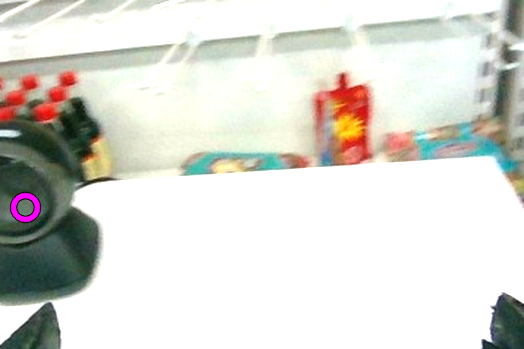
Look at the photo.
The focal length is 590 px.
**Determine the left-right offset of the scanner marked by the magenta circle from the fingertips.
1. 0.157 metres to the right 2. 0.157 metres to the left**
2. 0.157 metres to the left

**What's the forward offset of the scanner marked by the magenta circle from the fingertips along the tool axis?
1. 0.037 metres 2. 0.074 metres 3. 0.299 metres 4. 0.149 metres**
3. 0.299 metres

